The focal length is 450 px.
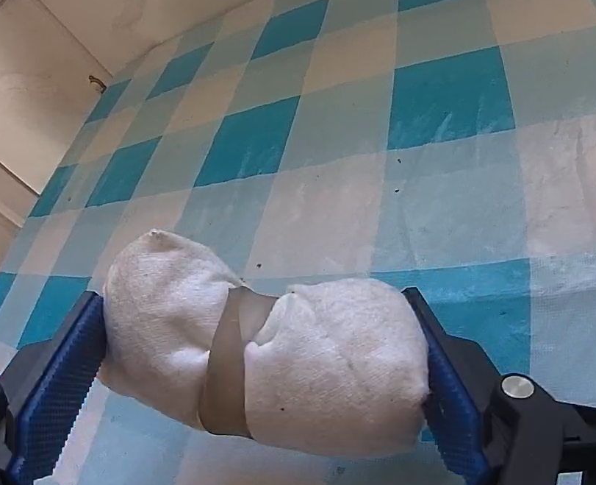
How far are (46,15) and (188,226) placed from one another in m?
0.379

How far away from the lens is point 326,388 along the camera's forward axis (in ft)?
0.300

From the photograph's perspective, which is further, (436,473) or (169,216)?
(169,216)

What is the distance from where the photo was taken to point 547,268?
0.125 meters

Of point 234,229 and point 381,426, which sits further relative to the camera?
point 234,229

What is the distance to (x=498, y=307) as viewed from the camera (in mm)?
128

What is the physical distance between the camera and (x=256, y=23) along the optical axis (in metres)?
0.331

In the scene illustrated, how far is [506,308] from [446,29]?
0.154 metres

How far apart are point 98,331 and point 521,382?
96mm

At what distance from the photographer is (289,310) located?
0.103m

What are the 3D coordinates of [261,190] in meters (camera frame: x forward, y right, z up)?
(0.213, -0.017, 0.024)

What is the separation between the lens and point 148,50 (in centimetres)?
44.0

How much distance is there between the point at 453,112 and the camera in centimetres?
17.8

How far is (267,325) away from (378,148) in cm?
11.3

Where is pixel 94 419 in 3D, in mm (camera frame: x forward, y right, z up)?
(181, -90, -84)

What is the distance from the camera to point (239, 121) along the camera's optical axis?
258mm
